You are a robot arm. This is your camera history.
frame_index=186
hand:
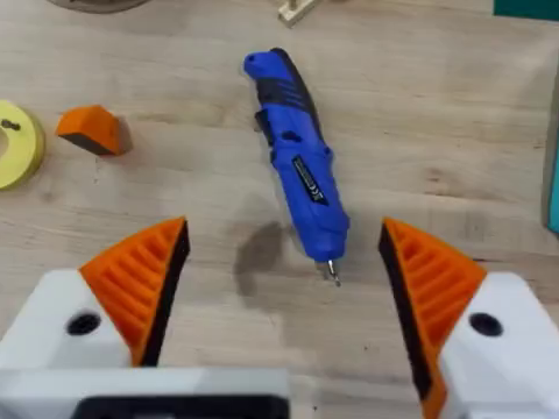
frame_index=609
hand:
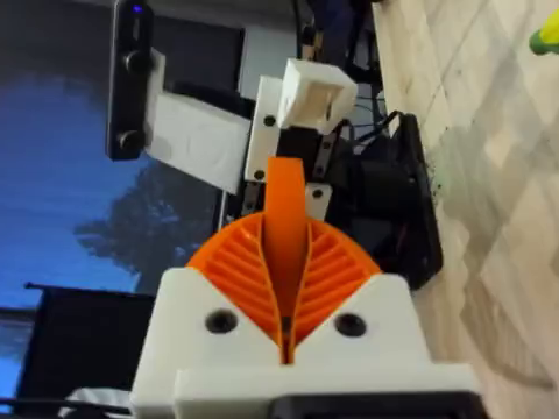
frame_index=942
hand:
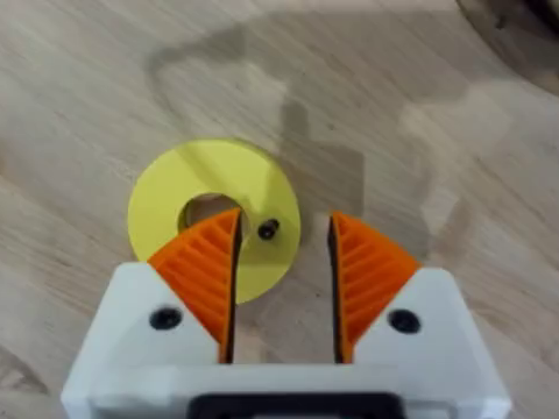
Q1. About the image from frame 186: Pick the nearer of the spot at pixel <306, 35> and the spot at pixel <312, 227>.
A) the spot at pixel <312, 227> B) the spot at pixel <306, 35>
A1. A) the spot at pixel <312, 227>

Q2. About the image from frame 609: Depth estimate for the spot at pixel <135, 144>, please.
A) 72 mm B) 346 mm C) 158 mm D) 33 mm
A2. B) 346 mm

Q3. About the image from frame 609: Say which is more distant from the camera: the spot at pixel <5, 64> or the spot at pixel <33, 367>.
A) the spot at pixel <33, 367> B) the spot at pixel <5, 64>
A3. B) the spot at pixel <5, 64>

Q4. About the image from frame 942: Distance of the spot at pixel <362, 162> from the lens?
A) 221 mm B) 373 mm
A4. A) 221 mm

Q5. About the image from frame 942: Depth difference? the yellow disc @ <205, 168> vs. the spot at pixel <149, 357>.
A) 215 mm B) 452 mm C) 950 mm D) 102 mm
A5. D) 102 mm

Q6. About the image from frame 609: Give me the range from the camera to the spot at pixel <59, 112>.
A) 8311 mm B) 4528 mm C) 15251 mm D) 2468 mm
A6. D) 2468 mm

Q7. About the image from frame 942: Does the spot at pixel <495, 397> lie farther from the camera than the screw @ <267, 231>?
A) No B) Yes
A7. A) No

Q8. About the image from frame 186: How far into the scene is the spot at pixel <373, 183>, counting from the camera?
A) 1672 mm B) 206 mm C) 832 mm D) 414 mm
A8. D) 414 mm

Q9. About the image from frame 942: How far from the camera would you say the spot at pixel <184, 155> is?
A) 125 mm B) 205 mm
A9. B) 205 mm

